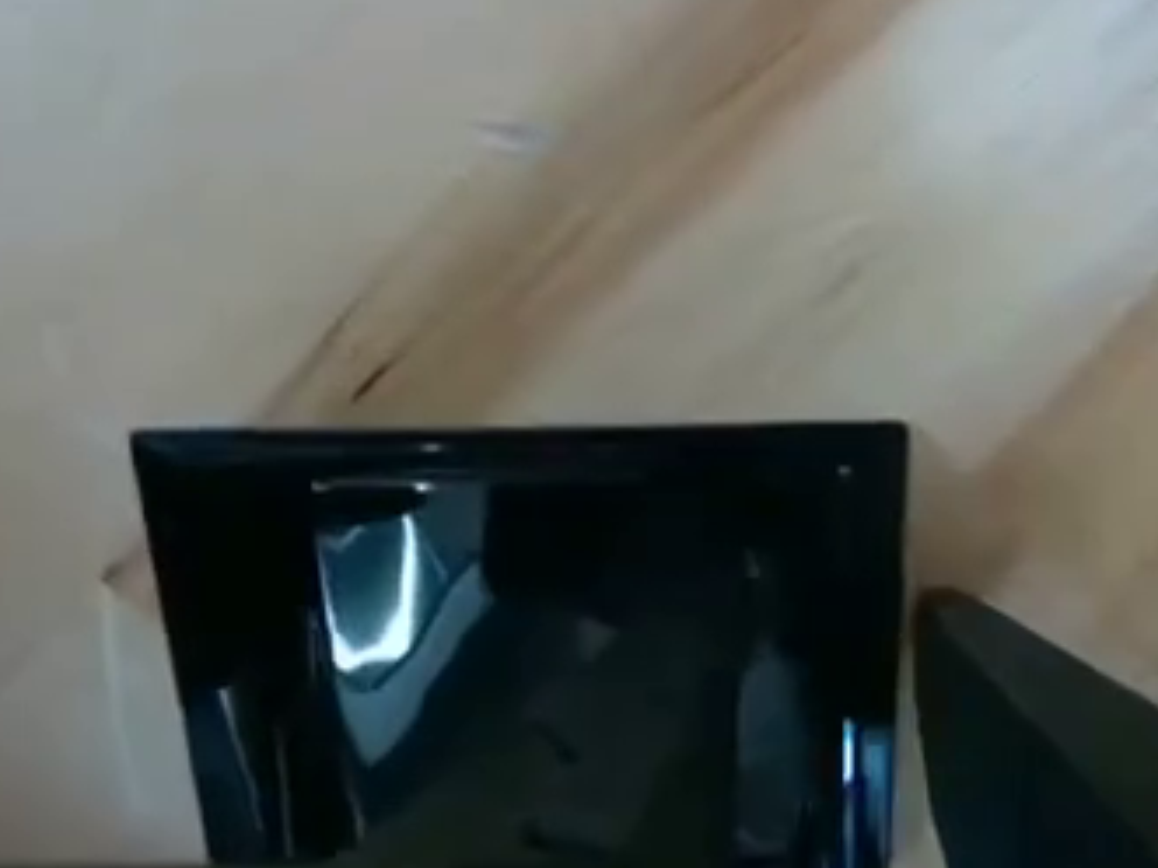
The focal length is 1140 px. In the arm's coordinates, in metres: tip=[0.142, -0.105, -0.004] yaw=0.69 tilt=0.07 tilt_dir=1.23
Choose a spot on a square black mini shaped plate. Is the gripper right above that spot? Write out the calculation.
Square black mini shaped plate: pixel (372, 558)
Going straight down, the gripper lands at: (818, 631)
Offset right in the image ≈ -0.041 m
Offset up in the image ≈ 0.009 m
Image right, in the arm's axes = (cos(yaw), sin(yaw)) = (cos(0.69), sin(0.69)) = (0.771, 0.637)
Image up, in the arm's axes = (-sin(yaw), cos(yaw)) = (-0.637, 0.771)
Move = offset right × image right + offset up × image up = -0.041 × (0.771, 0.637) + 0.009 × (-0.637, 0.771) = (-0.037, -0.019) m
Target = tip + move = (0.142, -0.105) + (-0.037, -0.019) = (0.105, -0.124) m
Distance to move = √((-0.037)² + (-0.019)²) = 0.042 m
Lined up (within 0.02 m)? 0.042 ≥ 0.02, so no
